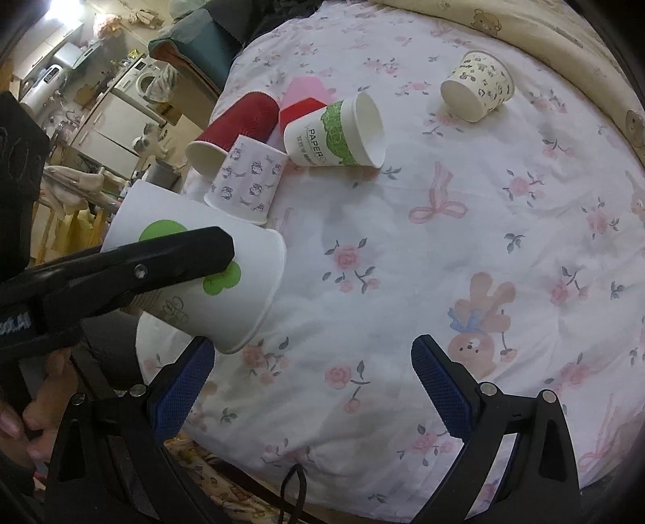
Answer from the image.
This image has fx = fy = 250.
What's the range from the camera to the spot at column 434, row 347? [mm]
95 millimeters
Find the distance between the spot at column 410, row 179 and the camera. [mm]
205 millimeters
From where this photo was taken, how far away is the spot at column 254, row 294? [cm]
10.7 centimeters
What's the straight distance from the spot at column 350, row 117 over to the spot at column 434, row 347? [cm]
17.3 centimeters
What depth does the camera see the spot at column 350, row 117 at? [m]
0.169 meters
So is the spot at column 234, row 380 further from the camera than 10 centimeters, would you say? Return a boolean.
true
